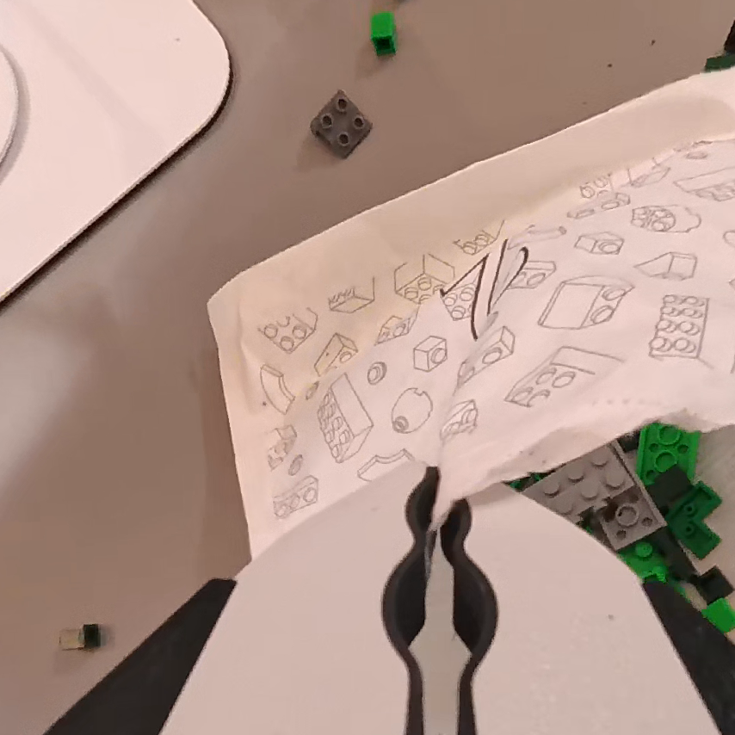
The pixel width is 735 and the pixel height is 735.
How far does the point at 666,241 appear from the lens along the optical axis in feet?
0.501

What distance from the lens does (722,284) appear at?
0.140m

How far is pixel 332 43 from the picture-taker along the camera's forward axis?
30.1 cm

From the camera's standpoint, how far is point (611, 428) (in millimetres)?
115

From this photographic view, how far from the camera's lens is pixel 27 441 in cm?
27.9

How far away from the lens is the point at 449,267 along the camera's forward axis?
251mm

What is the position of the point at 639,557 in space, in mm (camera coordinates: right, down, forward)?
(78, 55, 182)

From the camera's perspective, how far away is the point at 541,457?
116 millimetres

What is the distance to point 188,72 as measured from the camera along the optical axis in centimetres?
31.0

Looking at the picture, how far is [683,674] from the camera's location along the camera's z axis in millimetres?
72
